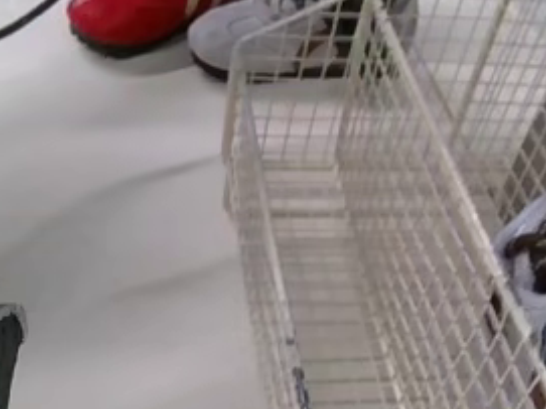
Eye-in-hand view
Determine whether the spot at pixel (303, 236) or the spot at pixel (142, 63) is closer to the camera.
Should be the spot at pixel (303, 236).

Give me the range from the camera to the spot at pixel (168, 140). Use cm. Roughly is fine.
That's 50 centimeters.

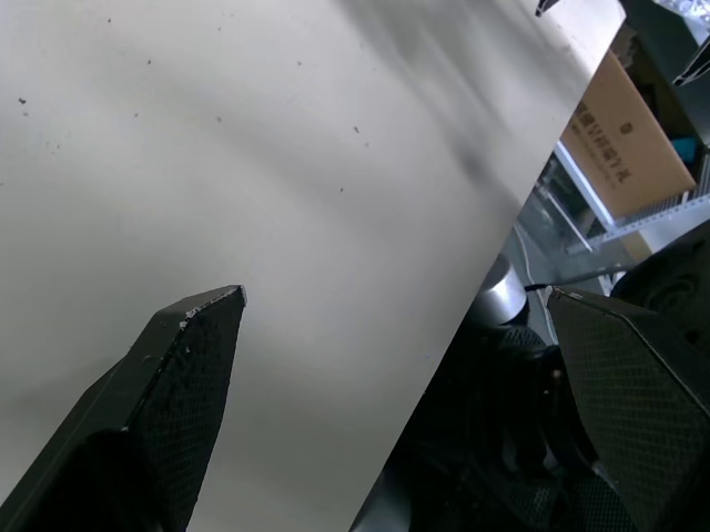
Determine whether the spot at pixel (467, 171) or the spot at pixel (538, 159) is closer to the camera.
Should be the spot at pixel (467, 171).

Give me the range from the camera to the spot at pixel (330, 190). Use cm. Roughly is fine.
That's 17 centimeters.

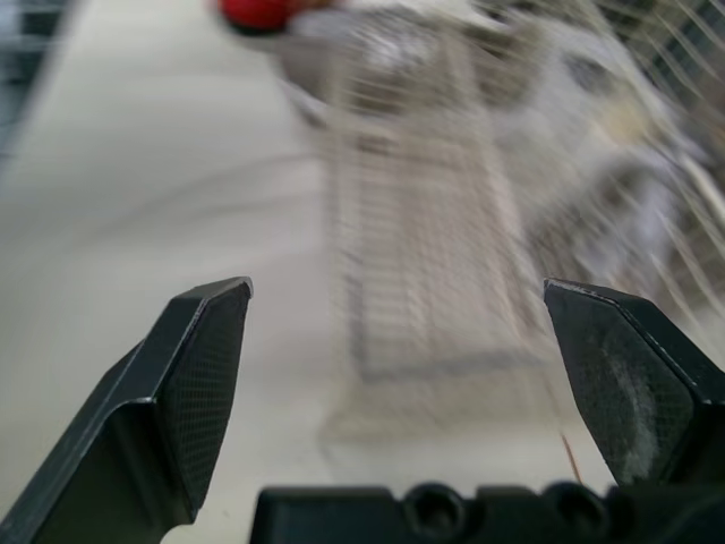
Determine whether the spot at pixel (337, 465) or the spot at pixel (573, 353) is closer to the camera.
Should be the spot at pixel (573, 353).

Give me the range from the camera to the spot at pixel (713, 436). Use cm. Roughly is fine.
That's 6 centimeters.

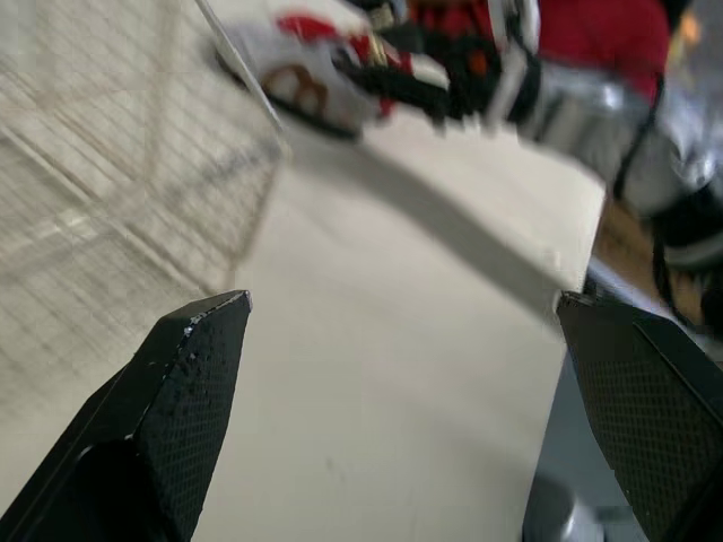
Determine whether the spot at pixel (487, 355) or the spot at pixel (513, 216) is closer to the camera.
Should be the spot at pixel (487, 355).

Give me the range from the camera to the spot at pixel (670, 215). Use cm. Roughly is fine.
That's 31 centimeters.

